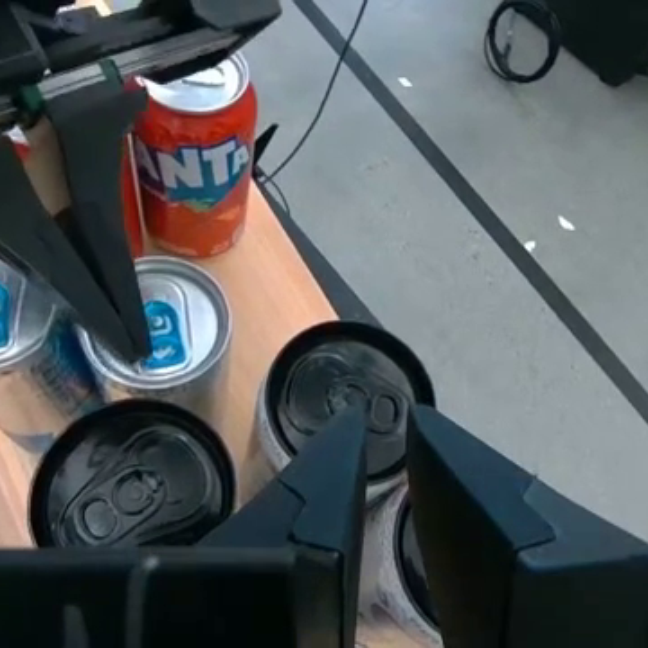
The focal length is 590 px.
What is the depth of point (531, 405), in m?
1.51
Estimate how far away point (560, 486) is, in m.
1.42
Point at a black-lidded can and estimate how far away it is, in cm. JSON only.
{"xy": [134, 485], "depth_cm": 16.1}
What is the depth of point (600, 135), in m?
2.06
